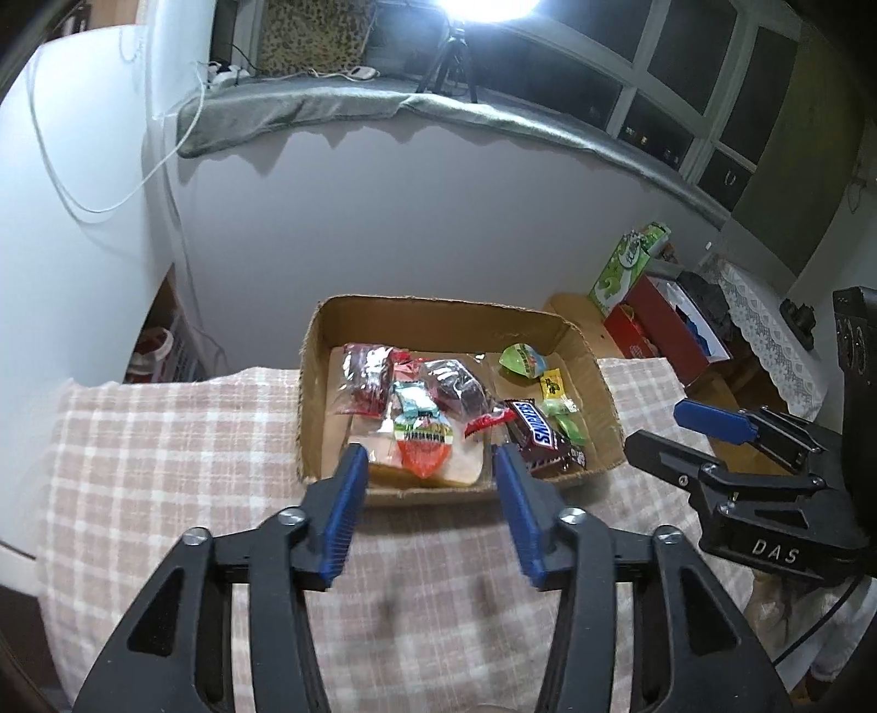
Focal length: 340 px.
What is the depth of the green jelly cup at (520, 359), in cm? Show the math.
Physical span ≈ 4.7 cm
Endpoints: (505, 348), (542, 375)
Span in the image = sqrt((542 - 505)^2 + (375 - 348)^2) = 46 px
Depth = focal length * physical span / span in the image = 340 * 4.7 / 46 = 34.7 cm
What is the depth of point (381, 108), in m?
0.44
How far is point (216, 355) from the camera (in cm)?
78.2
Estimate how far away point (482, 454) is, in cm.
24.8
